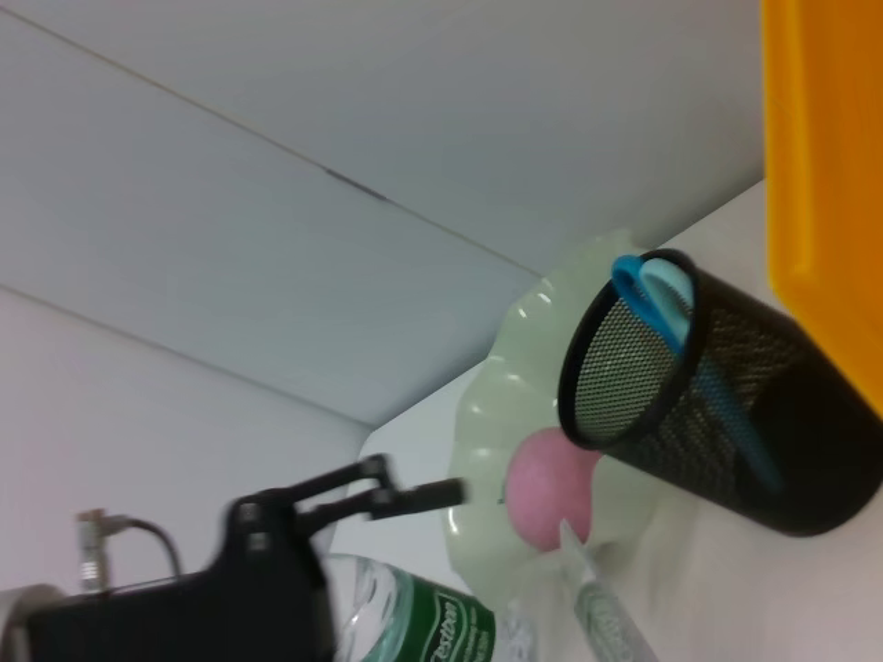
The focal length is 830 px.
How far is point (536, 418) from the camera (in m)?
0.543
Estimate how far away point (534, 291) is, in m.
0.545
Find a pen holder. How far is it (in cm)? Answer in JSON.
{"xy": [718, 402], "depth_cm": 29.3}
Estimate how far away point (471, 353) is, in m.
0.749
